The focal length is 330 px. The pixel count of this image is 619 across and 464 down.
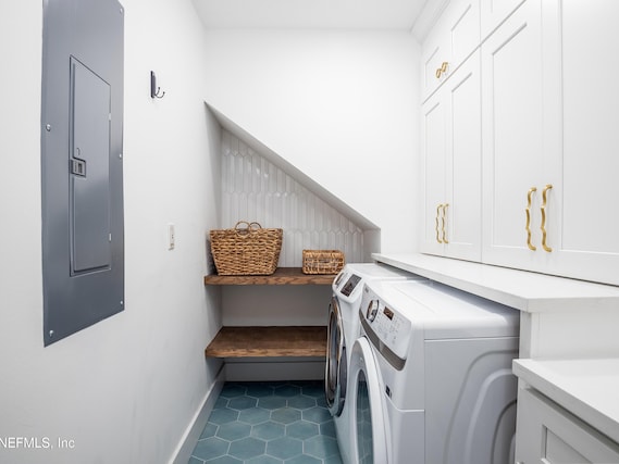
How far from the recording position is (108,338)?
36.2 inches

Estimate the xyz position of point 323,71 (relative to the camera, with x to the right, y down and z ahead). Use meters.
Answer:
(0.08, -0.98, 1.99)

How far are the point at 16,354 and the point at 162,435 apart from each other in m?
0.90

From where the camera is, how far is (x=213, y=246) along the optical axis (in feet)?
6.44

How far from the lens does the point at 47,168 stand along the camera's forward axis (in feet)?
2.18

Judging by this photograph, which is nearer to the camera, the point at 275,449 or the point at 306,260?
the point at 275,449

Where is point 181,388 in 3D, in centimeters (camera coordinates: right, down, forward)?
(-60, 74, 152)

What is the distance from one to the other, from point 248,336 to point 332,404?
779mm

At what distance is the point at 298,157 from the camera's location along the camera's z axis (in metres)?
1.98

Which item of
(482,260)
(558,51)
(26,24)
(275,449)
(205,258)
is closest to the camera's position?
(26,24)

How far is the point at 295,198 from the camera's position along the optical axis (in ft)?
7.93

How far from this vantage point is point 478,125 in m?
1.40

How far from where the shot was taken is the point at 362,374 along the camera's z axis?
43.1 inches

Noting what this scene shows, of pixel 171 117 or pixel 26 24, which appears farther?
pixel 171 117

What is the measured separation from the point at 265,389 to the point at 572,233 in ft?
6.59

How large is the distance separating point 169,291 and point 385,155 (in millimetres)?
1446

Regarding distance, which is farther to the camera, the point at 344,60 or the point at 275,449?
the point at 344,60

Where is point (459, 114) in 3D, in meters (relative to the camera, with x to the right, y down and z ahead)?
(0.70, -0.55, 1.54)

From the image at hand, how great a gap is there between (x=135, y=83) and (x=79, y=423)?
3.38 ft

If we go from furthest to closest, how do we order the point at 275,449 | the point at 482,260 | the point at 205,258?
1. the point at 205,258
2. the point at 275,449
3. the point at 482,260

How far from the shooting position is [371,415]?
3.03ft

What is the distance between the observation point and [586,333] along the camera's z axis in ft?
2.52

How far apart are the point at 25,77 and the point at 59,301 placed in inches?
18.2
